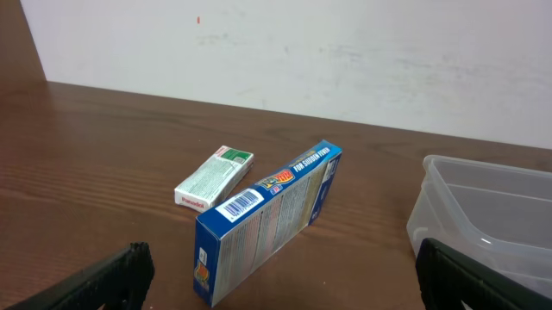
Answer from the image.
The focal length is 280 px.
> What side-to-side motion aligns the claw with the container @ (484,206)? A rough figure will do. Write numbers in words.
twenty-five centimetres to the right
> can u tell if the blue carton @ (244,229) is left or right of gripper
left
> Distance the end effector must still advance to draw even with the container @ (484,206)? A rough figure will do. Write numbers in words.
twenty centimetres
